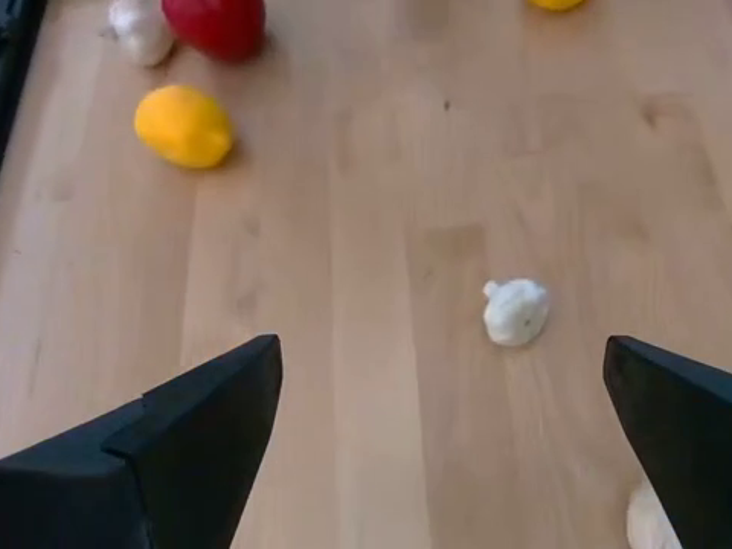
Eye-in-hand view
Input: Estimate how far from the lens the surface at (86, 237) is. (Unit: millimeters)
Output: 349 mm
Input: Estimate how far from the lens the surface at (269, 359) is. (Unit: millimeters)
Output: 97 mm
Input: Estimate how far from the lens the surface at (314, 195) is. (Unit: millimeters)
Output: 326 mm
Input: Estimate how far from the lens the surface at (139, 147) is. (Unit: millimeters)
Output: 370 mm
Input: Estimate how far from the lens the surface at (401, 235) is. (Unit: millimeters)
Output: 302 mm
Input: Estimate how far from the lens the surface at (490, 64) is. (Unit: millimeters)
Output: 337 mm
